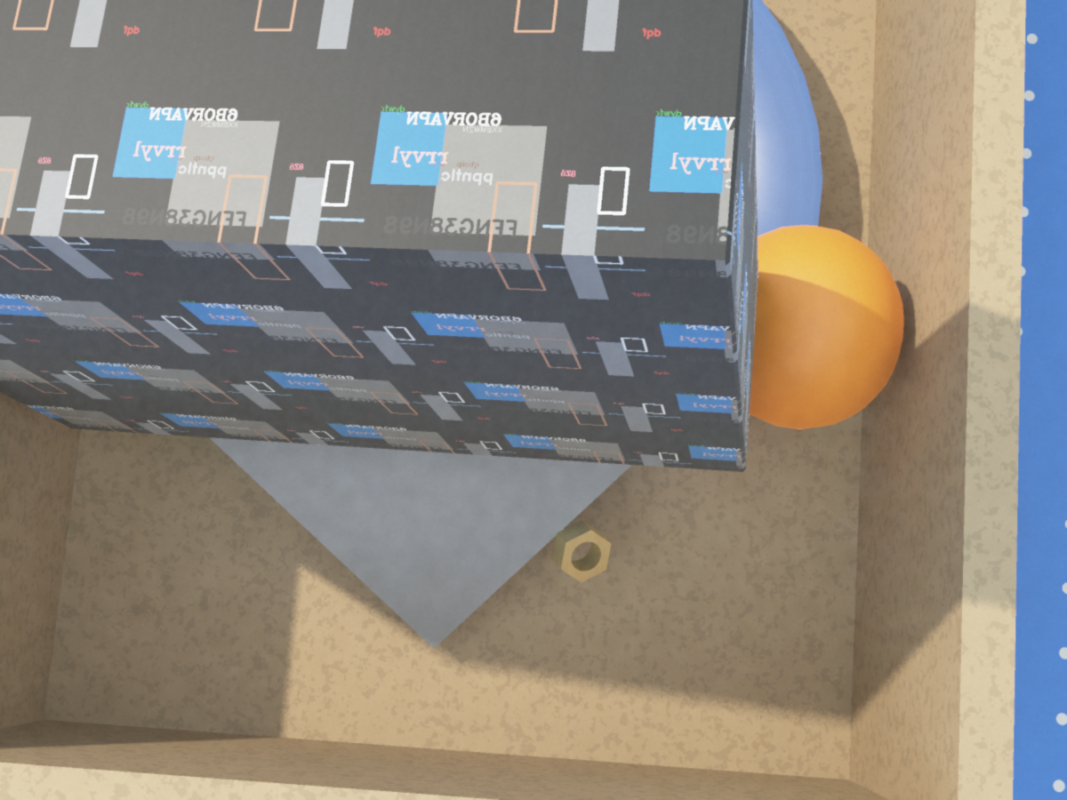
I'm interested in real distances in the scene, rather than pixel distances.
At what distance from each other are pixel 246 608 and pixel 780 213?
0.228 m

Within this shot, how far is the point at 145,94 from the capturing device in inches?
10.29

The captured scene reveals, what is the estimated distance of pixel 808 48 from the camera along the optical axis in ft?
1.637

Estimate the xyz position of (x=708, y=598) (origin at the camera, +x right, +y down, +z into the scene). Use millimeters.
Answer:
(60, 68, 467)

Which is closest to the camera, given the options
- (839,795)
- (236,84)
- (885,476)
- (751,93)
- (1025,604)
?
(236,84)

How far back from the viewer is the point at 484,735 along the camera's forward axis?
18.09 inches

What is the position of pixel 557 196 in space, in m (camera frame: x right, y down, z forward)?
(0.004, -0.036, 0.241)

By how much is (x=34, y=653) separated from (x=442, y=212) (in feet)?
0.906

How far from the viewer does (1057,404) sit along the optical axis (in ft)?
1.579

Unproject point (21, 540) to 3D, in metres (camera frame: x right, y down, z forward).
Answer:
(-0.161, 0.044, 0.428)

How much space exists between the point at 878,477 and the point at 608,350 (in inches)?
7.41

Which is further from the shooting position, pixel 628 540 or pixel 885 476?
pixel 628 540

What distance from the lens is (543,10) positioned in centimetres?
25.2

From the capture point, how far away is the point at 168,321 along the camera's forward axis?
30.3 centimetres

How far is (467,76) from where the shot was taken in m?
0.251

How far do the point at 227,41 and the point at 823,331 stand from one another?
0.201 meters

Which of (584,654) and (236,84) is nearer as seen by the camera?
(236,84)

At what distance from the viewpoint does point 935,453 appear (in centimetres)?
38.4

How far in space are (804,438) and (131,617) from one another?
0.789 ft

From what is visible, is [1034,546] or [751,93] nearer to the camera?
[751,93]

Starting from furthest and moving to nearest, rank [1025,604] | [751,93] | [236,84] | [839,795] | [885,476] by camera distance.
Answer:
[1025,604], [885,476], [839,795], [751,93], [236,84]

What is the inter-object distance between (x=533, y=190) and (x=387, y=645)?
0.258 m

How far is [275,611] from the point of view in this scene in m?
0.466
